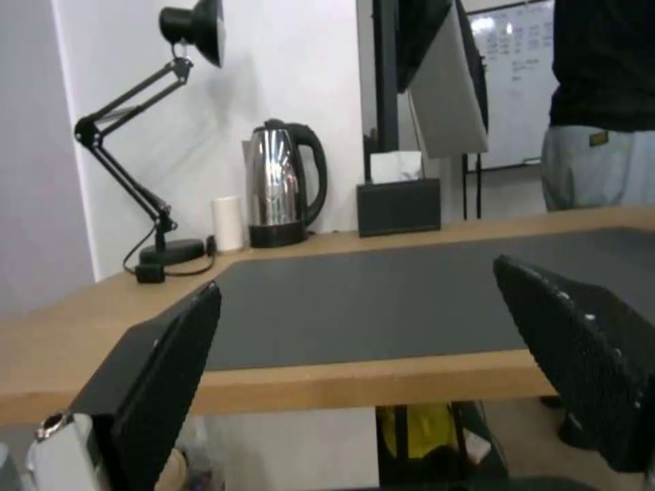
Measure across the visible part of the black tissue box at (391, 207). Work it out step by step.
Actual size: about 20.1 cm
Edge pixels: (357, 210), (440, 204)
Apparent size = sqrt((440 - 357)^2 + (210 - 204)^2) = 83 px
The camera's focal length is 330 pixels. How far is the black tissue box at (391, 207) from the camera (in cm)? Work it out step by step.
Distance = focal length * actual size / apparent size = 330 * 20.1 / 83 = 79.9 cm
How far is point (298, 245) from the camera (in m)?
0.81
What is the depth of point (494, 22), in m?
2.54
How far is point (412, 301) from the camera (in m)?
0.39
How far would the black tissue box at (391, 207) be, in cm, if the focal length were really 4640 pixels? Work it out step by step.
Distance = focal length * actual size / apparent size = 4640 * 20.1 / 83 = 1123.7 cm
